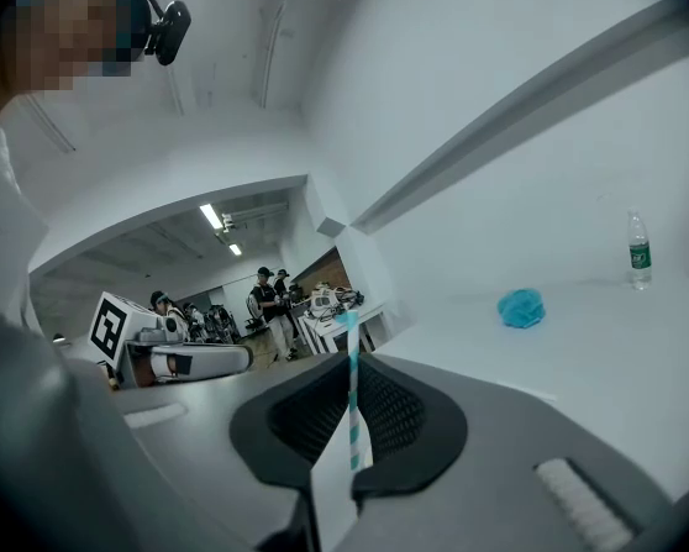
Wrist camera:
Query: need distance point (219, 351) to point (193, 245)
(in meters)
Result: Around 6.039 m, point to point.
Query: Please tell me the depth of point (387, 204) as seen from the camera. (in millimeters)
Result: Point (387, 204) sits about 1343 mm away.
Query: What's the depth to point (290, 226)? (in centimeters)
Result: Looks like 392.3 cm.
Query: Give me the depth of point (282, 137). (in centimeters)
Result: 159.8 cm, roughly.
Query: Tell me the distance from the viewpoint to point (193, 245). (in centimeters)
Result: About 445.6 cm from the camera.
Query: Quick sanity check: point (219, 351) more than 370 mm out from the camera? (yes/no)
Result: No.
